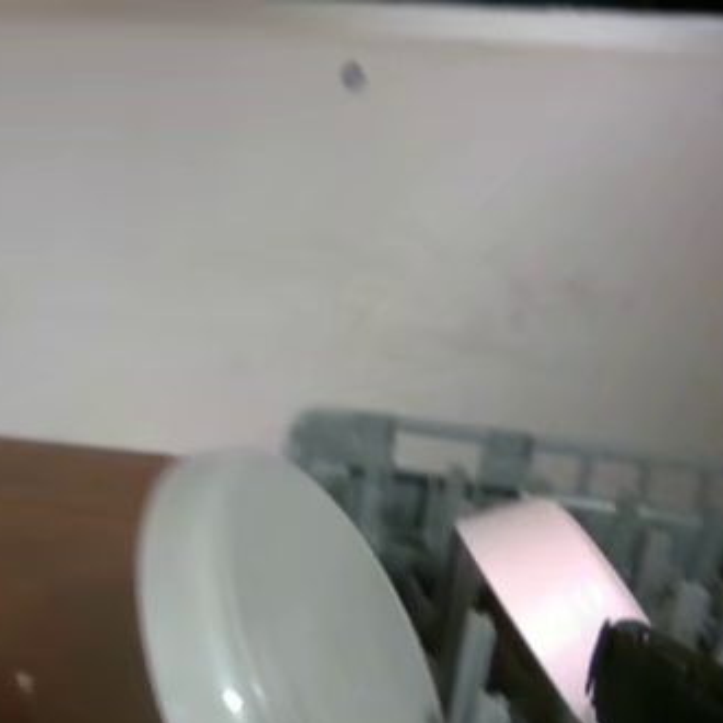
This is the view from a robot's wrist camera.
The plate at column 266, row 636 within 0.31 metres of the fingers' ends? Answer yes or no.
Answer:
yes
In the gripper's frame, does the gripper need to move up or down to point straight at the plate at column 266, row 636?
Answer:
down
